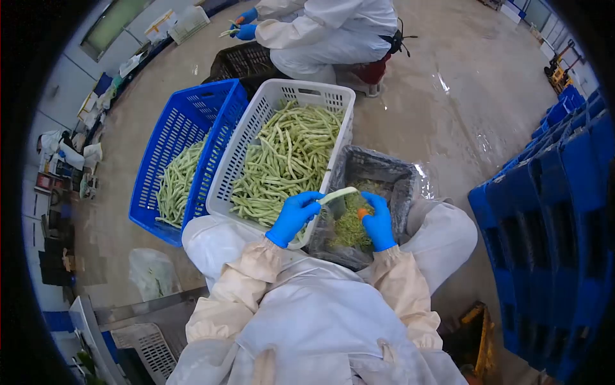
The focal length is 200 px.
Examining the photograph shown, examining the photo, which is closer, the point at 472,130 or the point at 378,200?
the point at 378,200

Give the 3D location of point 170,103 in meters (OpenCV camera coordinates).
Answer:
(-0.734, -0.490, 0.641)

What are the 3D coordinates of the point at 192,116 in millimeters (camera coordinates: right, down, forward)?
(-699, -477, 804)

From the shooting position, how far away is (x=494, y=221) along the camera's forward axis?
0.56 m

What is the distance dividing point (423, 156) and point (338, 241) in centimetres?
54.6

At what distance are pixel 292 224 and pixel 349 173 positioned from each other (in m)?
0.45

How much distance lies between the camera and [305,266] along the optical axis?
0.45 metres

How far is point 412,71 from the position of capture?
84.5 cm

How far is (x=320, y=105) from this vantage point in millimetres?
723

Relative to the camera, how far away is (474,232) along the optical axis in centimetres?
34.8

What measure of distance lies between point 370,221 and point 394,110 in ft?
2.30

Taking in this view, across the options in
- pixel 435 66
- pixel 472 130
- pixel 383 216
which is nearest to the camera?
pixel 383 216

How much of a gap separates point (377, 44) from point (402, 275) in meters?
0.79

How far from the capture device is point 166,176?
692 mm

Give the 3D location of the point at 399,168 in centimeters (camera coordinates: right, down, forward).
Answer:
(27.2, -13.2, 65.1)

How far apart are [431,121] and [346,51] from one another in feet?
1.75

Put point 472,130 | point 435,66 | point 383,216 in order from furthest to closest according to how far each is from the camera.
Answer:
point 435,66, point 472,130, point 383,216

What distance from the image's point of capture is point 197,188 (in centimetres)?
53.7

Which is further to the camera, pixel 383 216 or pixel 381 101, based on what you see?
pixel 381 101

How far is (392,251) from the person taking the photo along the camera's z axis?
37.9cm

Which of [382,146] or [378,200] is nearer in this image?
[378,200]

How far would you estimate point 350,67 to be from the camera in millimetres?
728

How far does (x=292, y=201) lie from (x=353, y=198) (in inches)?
16.98
